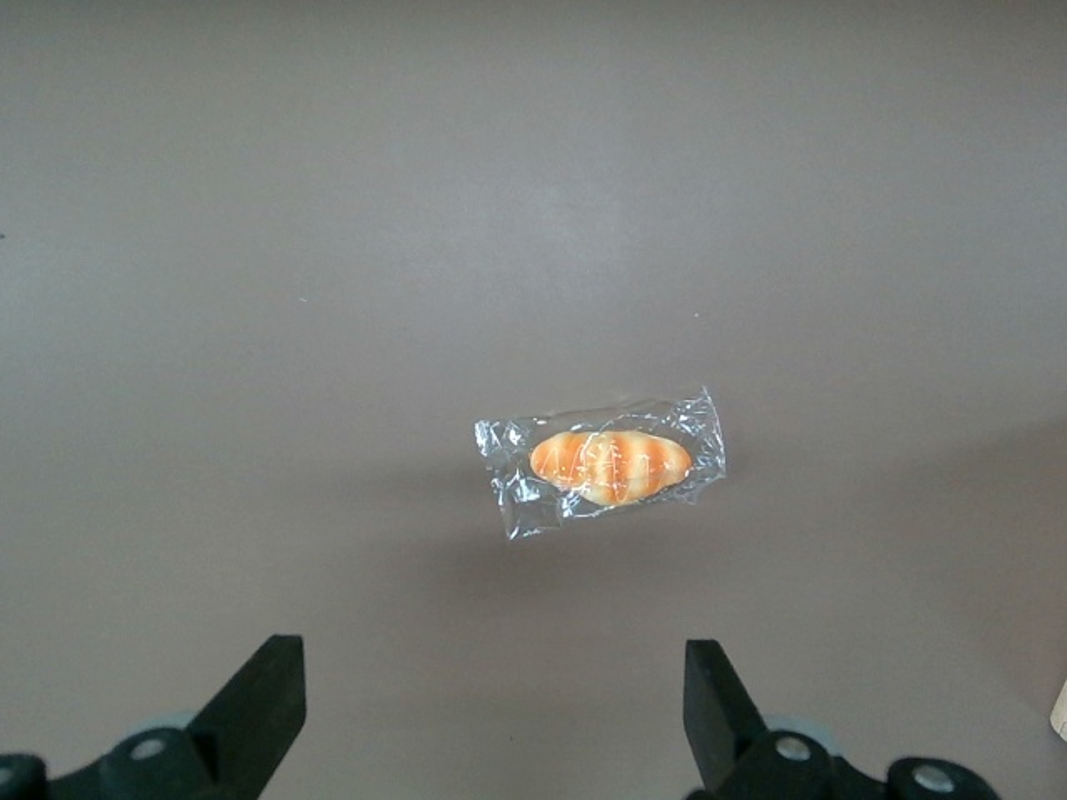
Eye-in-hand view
Taking its longest dimension, the wrapped bread roll measures about 131 mm.
The wrapped bread roll is approximately 63 mm in width.
The distance between the lens and the wrapped bread roll is 523 mm.
